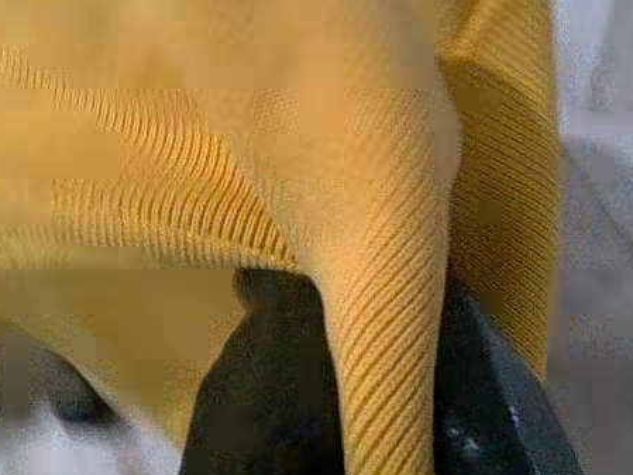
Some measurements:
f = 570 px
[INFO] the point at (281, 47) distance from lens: 2.8 inches
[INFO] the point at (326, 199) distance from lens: 2.5 inches
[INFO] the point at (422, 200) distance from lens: 2.5 inches
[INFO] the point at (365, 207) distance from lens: 2.4 inches
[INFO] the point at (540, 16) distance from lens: 4.1 inches
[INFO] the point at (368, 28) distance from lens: 2.7 inches
